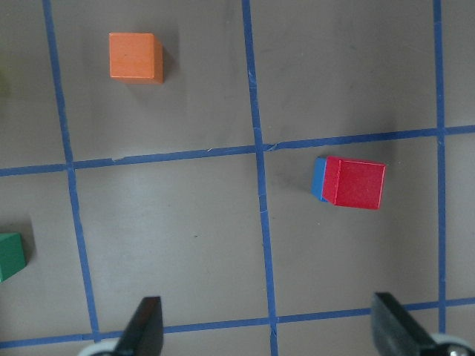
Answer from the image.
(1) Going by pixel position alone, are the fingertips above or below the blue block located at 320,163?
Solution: below
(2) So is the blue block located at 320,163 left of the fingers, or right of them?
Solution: right
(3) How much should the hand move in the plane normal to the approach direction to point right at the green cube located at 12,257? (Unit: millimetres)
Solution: 298 mm to the left and 72 mm down
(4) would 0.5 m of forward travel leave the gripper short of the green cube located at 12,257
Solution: no
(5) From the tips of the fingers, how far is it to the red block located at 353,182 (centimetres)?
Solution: 22.9 cm
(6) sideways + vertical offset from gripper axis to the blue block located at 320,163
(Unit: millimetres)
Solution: 87 mm to the right and 46 mm up
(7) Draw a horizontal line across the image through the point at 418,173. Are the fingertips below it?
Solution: yes
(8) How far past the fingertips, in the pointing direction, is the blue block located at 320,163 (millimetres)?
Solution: 266 mm
